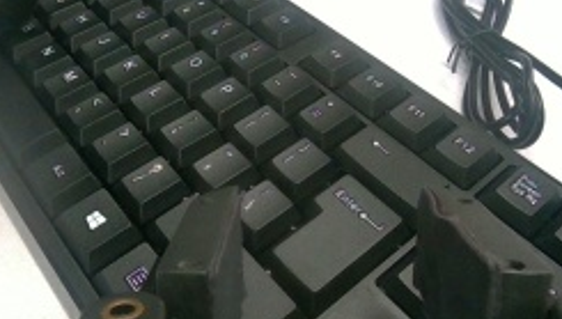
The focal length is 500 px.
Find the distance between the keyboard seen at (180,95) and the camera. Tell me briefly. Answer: About 177 mm from the camera.
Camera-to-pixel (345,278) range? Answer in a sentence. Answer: The depth is 126 mm.
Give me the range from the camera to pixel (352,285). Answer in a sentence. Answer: I'd say 128 mm.
